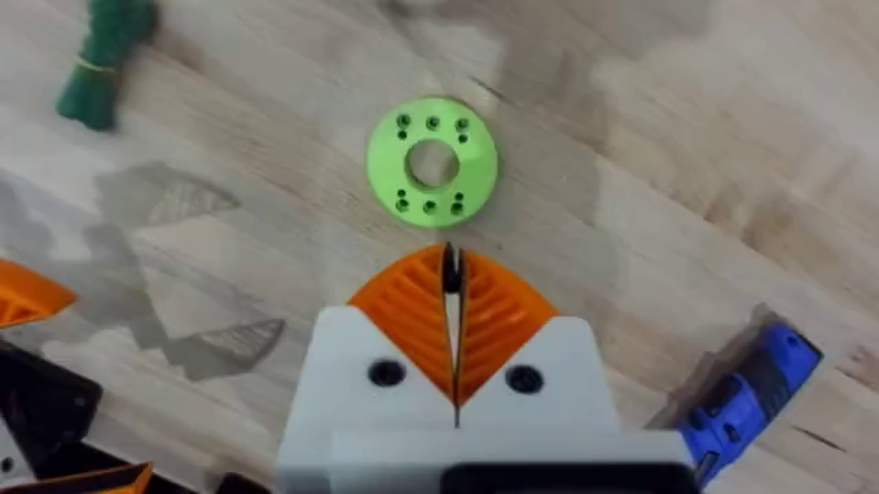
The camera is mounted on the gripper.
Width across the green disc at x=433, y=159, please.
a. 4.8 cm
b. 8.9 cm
b.
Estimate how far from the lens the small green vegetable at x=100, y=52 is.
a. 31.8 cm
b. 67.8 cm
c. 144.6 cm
a.
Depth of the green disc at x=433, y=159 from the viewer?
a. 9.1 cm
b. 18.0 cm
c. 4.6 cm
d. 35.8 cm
d.
